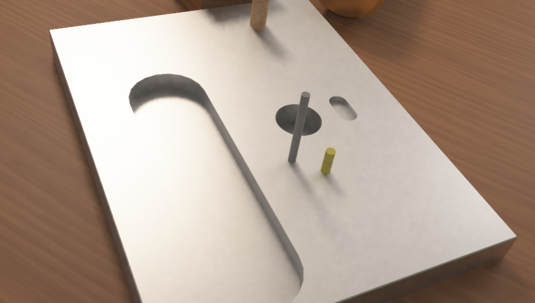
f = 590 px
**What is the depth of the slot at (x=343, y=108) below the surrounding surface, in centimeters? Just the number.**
0.3

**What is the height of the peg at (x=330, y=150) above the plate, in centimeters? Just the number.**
1.4

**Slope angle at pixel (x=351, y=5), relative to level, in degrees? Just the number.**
90

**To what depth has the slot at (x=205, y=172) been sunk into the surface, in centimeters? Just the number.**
1.0

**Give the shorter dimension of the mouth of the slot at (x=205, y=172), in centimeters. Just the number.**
4.1

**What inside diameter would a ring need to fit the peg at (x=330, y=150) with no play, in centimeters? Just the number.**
0.5

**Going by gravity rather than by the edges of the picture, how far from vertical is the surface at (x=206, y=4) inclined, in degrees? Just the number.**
0

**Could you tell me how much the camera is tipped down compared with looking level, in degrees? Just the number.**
44

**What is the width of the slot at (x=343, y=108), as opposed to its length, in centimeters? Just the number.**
1.0

